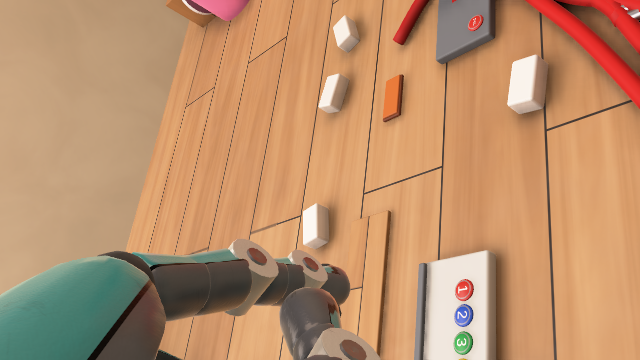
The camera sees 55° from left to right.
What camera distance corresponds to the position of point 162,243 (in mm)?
1144

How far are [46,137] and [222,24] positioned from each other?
1.128 metres

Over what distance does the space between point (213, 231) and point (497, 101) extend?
544 millimetres

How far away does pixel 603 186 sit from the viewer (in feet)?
1.635

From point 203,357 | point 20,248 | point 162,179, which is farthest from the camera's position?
point 20,248

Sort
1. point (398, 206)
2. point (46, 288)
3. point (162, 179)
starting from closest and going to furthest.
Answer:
point (46, 288), point (398, 206), point (162, 179)

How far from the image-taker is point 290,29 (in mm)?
1068

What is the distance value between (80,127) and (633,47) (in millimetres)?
2086

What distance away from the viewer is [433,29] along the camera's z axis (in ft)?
2.470

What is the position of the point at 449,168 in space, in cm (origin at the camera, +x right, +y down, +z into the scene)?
(13.6, -1.2, 64.1)

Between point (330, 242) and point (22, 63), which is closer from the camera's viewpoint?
point (330, 242)

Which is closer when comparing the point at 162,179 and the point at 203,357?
the point at 203,357

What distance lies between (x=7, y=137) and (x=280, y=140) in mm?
1513

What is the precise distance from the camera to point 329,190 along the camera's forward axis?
0.793 metres

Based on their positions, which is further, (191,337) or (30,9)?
(30,9)

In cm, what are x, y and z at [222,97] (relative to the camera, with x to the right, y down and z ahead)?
(-18.9, -16.0, 118.8)

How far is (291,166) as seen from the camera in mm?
890

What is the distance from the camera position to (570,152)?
53.5cm

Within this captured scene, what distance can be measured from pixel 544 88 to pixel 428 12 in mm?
245

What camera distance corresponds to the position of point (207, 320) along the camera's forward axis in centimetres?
90.8

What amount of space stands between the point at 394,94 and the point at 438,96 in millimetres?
69

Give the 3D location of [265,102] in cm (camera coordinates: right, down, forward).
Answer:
(-9.2, -13.1, 103.5)

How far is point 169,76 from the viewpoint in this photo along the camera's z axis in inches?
101.23
